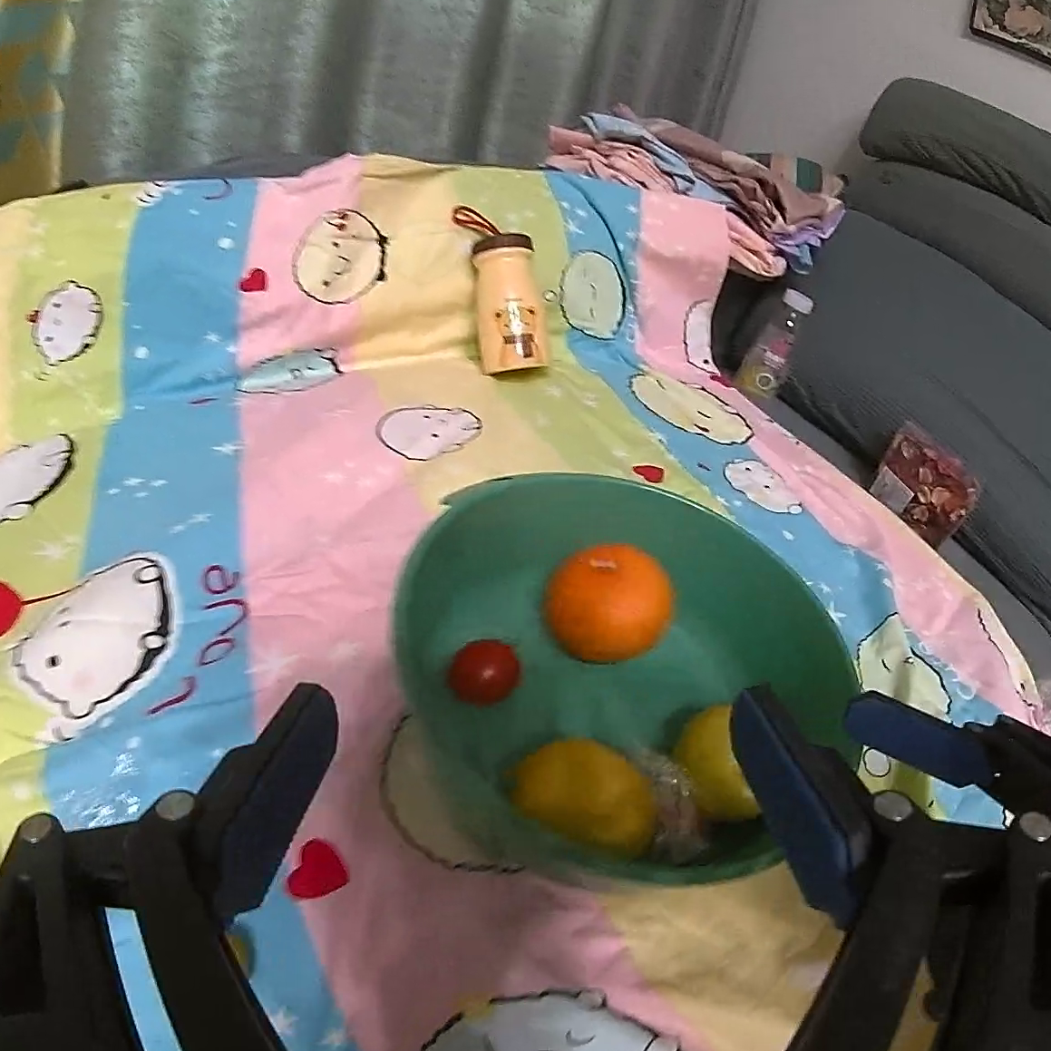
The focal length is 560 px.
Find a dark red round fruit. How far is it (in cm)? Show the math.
Position in the image: (485, 666)
Edge pixels: (448, 672), (520, 672)
Size in pixels = 520 - 448 = 72 px
Actual size: about 3.3 cm
Distance = focal length * actual size / size in pixels = 560 * 3.3 / 72 = 25.7 cm
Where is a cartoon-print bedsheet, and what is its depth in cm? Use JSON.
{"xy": [138, 449], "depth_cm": 35.5}
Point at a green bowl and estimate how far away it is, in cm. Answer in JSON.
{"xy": [747, 626], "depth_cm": 29.2}
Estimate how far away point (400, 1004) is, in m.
0.151
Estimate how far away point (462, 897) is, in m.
0.187
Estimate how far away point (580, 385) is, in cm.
56.0
